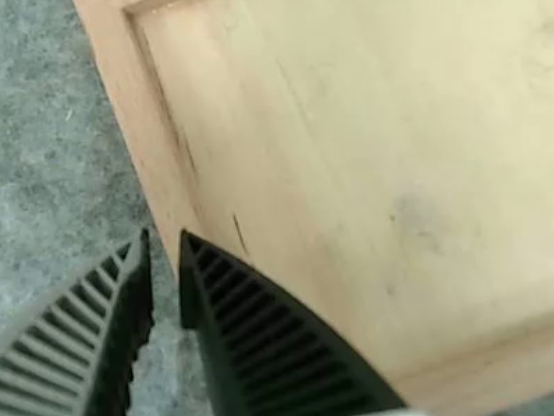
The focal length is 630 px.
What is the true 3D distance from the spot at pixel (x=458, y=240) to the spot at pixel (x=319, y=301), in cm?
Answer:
Just about 3.4 cm.
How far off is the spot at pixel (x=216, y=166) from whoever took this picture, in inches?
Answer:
5.8 in from the camera.
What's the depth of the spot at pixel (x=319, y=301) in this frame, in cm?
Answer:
That's 14.7 cm.
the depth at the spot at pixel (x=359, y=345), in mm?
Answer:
Maybe 147 mm.
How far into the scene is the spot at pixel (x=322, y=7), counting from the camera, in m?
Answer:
The camera is 0.148 m from the spot at pixel (x=322, y=7).
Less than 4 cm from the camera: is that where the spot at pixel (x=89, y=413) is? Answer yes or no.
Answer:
No
